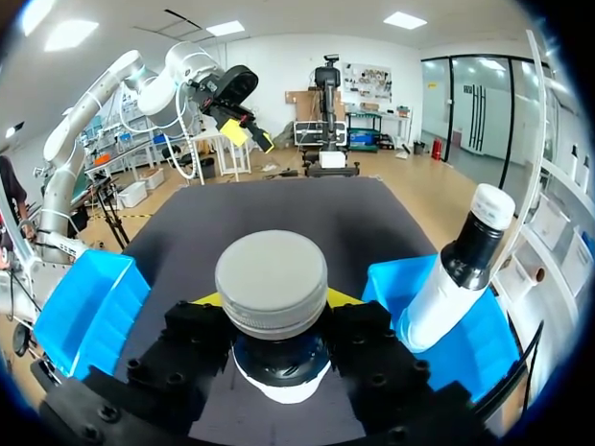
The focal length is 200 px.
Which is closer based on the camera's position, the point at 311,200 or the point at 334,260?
the point at 334,260

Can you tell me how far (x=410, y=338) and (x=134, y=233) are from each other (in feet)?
7.574

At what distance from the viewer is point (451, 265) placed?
5.08 inches

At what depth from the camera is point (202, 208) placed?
491 mm

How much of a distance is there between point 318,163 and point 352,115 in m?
1.754

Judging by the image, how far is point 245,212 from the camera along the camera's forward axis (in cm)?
47.4

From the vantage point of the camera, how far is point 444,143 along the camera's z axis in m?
3.068

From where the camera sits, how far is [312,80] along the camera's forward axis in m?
3.240

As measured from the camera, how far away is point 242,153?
2.753m

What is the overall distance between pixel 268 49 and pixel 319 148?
2306 millimetres

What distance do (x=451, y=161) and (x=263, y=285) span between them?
4.401 metres

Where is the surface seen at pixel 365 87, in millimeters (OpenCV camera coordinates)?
(1422, -2733, 3302)

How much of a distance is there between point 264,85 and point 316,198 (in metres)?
3.852

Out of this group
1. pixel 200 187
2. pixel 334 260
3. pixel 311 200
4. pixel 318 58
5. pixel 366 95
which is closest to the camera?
pixel 334 260

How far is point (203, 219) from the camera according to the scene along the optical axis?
45.3 centimetres

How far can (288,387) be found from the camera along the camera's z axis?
7.9cm

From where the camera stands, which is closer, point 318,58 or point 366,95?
point 318,58

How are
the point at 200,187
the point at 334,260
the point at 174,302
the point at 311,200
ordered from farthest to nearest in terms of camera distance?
the point at 200,187, the point at 311,200, the point at 334,260, the point at 174,302

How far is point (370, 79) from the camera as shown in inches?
125.24

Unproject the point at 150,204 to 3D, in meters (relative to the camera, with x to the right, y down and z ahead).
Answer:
(-1.873, -0.218, 2.091)

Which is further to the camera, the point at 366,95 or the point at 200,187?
the point at 366,95

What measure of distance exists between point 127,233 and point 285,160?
248.4 centimetres

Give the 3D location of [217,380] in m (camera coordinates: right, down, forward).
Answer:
(-0.089, 0.184, 0.168)
